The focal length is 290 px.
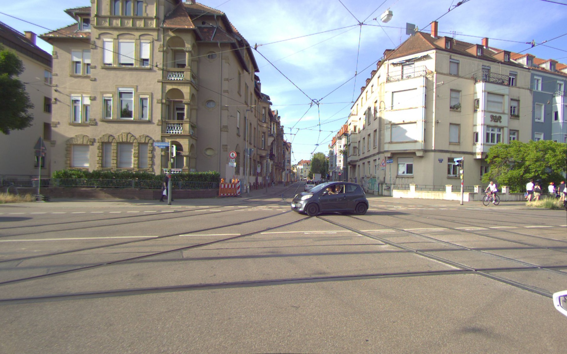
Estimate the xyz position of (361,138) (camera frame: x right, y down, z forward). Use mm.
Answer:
(10820, -5570, 41751)

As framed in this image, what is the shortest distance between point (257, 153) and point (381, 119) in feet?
59.7

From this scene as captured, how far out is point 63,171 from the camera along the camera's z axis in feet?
62.4

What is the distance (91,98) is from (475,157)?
120 ft

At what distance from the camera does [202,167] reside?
80.5 feet

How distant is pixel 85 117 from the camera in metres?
24.7

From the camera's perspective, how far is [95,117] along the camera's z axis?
22.4 m

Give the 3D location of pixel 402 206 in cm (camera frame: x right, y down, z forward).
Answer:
(653, 149, 1618)

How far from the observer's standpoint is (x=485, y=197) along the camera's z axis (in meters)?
20.8

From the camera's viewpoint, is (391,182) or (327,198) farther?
(391,182)

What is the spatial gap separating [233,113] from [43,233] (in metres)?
21.6

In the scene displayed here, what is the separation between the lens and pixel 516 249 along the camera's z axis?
6.53 metres

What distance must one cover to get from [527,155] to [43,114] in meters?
47.3

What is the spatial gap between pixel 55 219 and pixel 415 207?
1583cm

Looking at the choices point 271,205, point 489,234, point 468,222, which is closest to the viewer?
point 489,234

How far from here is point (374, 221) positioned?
10233mm

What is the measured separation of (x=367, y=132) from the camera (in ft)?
124

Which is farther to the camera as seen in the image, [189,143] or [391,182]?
[391,182]

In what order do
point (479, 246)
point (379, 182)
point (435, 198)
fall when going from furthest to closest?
point (379, 182) > point (435, 198) > point (479, 246)

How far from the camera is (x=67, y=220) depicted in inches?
340

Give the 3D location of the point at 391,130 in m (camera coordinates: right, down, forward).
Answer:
(11.10, -4.97, 30.65)

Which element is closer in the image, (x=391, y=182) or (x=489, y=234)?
(x=489, y=234)

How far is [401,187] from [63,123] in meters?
29.6
